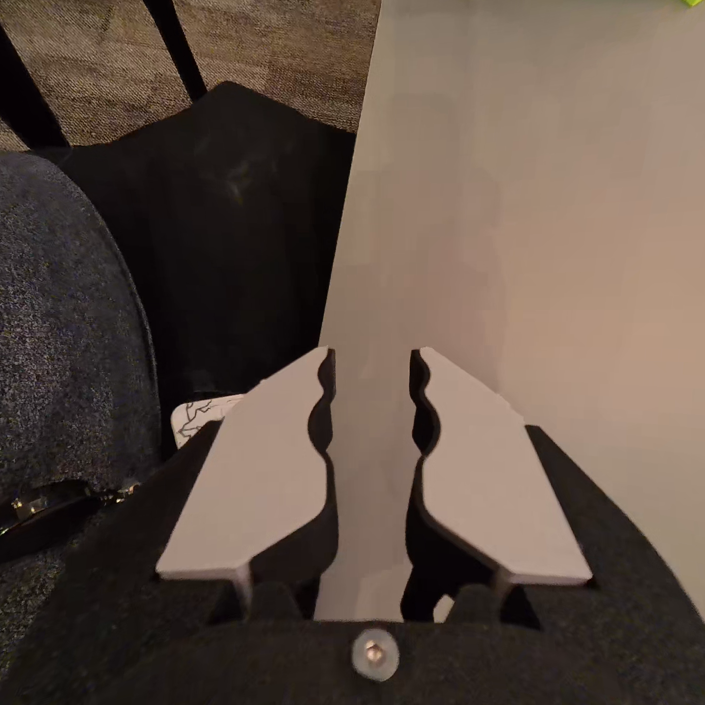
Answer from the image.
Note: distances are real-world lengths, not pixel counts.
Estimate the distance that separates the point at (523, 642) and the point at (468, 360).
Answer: 17.6 cm
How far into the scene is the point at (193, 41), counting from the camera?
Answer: 120.0 cm
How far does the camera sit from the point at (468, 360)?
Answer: 21.4 cm
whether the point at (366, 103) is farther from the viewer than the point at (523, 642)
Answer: yes
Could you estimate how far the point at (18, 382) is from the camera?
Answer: 15.4 cm
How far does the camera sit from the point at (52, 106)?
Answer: 114.2 cm
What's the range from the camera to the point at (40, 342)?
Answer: 16.7 cm
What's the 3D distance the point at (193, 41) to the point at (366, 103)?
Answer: 126.2 cm
